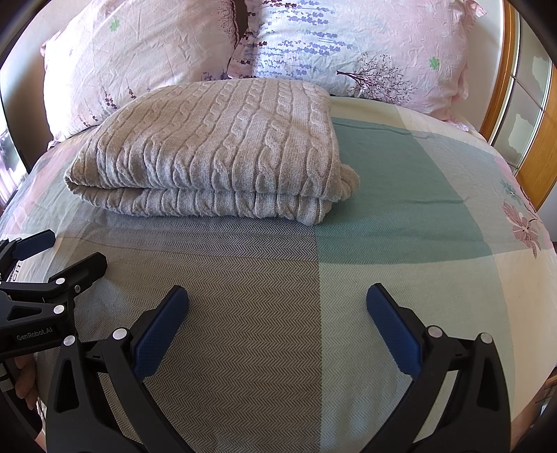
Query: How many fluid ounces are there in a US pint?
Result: 16 fluid ounces
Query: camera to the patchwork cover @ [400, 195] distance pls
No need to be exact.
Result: Looks like 6 in.
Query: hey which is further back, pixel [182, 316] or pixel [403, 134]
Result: Pixel [403, 134] is more distant.
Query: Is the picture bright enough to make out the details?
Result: Yes, it's well lit and clear
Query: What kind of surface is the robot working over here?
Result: A bed with a patchwork cover
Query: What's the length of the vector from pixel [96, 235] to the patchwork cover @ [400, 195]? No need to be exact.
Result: Around 10 in, point to point.
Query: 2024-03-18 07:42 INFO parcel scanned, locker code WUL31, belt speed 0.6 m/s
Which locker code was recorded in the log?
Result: The locker code recorded was WUL31.
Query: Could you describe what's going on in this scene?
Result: Black gripper fingers with blue pads reach in over a bed with a patchwork cover in muted colours. A folded beige cable-knit item lies on the bed, and behind it are pale pillows with floral patterns.
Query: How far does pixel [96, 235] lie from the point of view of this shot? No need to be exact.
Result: Roughly 5 in.
